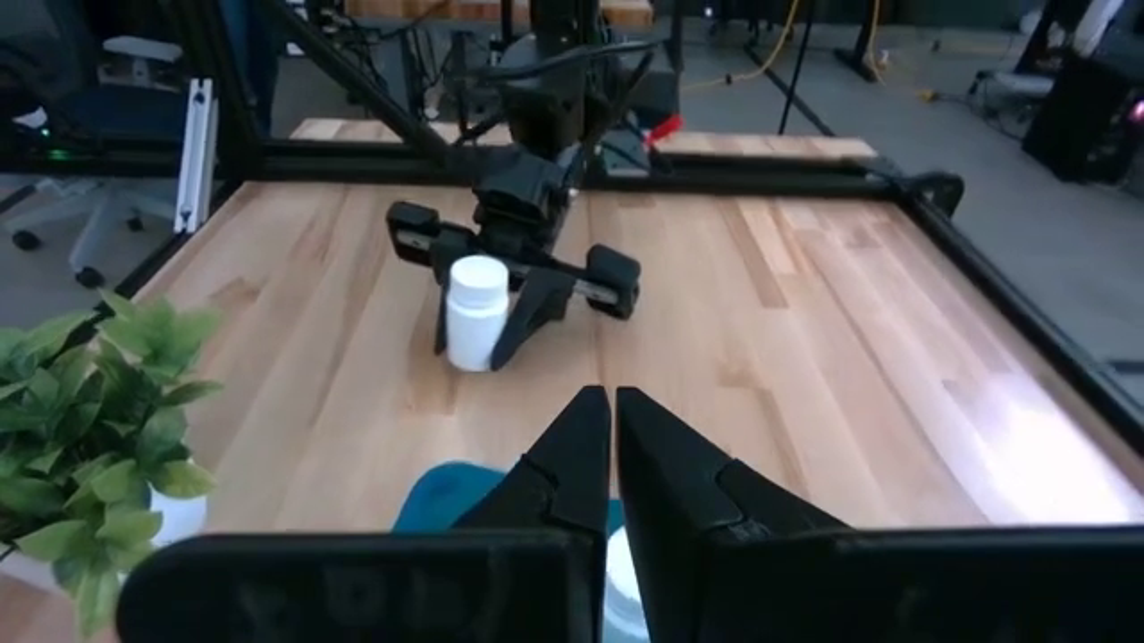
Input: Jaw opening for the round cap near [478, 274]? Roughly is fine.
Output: 4 cm
